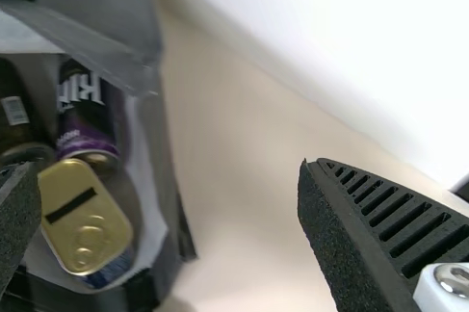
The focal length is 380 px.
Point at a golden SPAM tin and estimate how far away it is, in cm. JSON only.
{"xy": [87, 229], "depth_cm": 28.7}
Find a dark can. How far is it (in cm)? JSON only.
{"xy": [1, 120], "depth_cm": 32.1}
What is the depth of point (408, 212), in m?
0.08
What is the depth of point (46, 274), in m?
0.29
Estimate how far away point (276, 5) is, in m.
0.36
